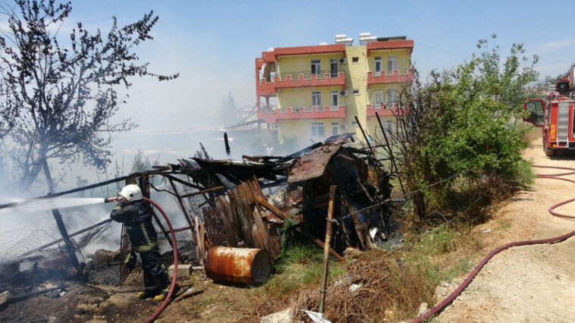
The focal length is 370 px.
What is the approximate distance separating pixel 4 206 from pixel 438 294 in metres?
6.80

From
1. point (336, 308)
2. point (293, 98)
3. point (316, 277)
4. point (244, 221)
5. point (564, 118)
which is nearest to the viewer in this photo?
point (336, 308)

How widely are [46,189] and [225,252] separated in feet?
39.8

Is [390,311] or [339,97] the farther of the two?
[339,97]

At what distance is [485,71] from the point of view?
19828 millimetres

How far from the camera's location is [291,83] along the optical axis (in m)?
33.8

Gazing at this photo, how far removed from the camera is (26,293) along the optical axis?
20.4ft

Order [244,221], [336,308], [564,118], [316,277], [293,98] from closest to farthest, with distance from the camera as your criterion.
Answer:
1. [336,308]
2. [316,277]
3. [244,221]
4. [564,118]
5. [293,98]

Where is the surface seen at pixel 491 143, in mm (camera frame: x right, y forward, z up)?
(4373, 7914, 381)

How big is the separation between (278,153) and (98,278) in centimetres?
2558

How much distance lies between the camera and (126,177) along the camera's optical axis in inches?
284

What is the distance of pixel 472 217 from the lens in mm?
7977

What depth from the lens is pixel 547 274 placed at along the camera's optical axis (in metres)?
5.45

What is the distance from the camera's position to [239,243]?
7688mm

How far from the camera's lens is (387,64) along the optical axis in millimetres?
34219

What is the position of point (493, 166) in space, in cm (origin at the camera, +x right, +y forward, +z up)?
(441, 792, -11)

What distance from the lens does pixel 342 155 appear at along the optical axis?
26.2 feet

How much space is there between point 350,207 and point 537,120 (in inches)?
668

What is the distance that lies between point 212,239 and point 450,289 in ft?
16.1

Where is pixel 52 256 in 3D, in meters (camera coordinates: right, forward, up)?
(-4.80, 7.56, -1.95)

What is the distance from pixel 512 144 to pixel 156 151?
46.7m

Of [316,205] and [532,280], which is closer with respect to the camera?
[532,280]
